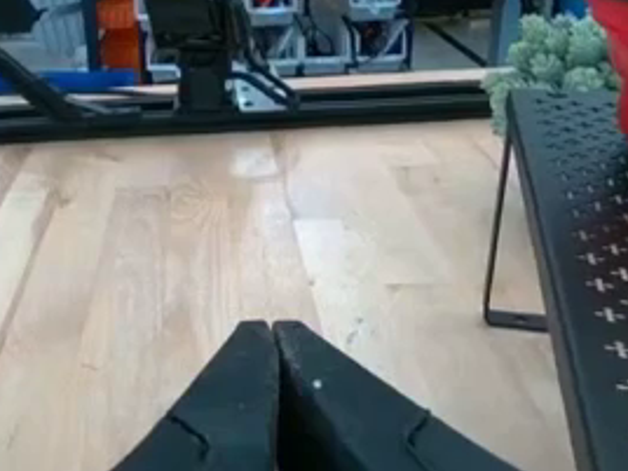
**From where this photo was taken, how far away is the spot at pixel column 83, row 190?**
Around 0.626 meters

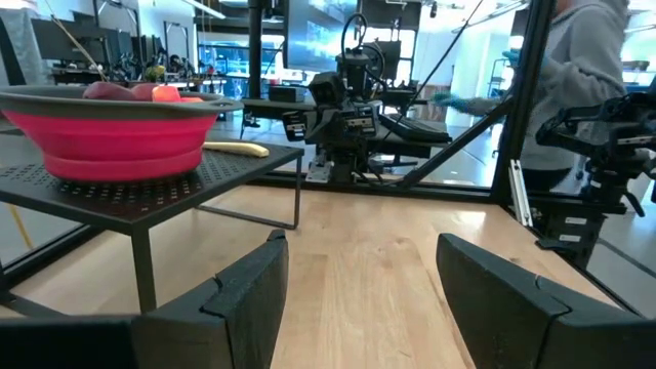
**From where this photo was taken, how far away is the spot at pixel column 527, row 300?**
Around 0.064 meters

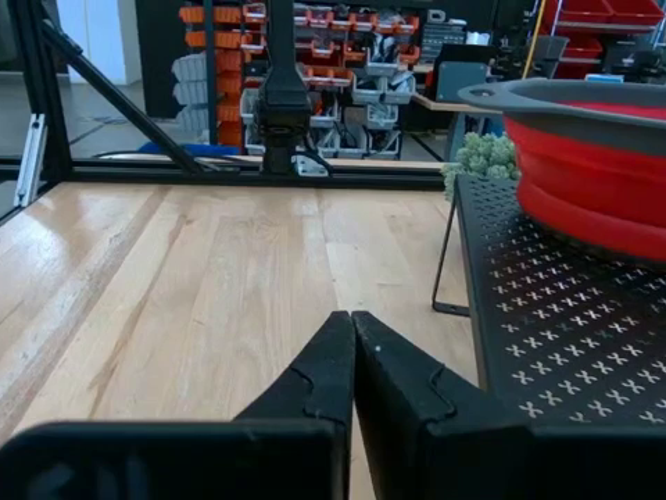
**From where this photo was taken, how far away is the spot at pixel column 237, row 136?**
Around 2.822 meters

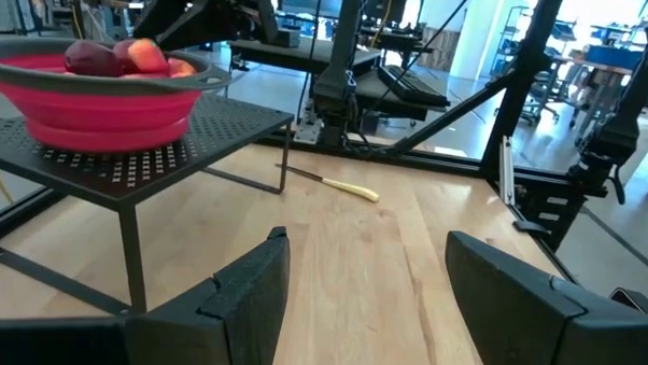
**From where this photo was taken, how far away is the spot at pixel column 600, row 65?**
Around 3.322 meters

